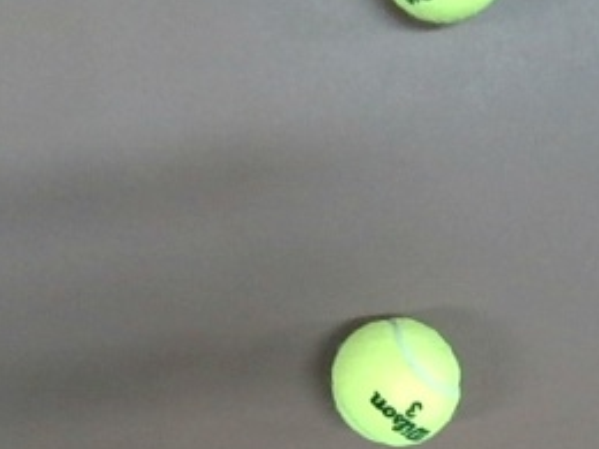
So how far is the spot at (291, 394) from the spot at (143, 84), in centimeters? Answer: 19.0cm
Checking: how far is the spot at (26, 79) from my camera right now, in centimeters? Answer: 48.7cm
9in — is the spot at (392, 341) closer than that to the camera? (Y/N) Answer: N
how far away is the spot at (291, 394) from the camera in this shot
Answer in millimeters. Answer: 507mm
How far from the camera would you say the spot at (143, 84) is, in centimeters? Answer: 48.5cm
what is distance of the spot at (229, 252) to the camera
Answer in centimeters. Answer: 49.6cm
